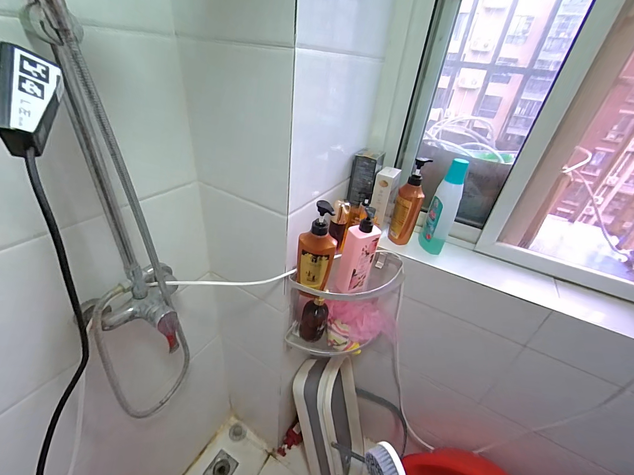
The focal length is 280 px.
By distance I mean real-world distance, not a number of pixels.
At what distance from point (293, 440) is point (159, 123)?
4.429 feet

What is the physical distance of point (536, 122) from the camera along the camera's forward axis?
66.3cm

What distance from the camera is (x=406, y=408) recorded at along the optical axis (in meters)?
1.098

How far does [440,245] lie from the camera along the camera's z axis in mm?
807

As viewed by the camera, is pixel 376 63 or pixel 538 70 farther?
pixel 538 70

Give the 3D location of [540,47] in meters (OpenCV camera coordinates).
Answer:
(0.754, -0.642, 0.943)

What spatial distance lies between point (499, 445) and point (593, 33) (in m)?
1.215

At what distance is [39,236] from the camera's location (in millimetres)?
482

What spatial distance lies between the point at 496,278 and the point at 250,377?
1.021 metres

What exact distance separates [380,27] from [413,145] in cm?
31.7

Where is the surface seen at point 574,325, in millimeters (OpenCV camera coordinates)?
(629, 215, 682)

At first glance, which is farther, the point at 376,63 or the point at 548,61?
the point at 548,61

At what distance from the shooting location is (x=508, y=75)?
40.96 inches

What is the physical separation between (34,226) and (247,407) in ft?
3.822

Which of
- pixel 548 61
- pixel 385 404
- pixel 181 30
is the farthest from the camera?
pixel 385 404

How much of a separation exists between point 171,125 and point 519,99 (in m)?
1.153

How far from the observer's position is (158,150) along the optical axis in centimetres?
61.6

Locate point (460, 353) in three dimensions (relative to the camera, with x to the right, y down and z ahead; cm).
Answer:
(46.7, 37.6, 90.7)

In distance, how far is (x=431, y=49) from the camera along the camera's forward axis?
72.3cm

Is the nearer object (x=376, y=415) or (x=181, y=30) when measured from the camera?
(x=181, y=30)

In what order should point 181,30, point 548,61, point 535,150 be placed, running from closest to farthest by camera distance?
point 181,30 → point 535,150 → point 548,61

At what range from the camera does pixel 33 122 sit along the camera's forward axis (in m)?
0.186

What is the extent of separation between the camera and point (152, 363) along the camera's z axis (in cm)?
78.6
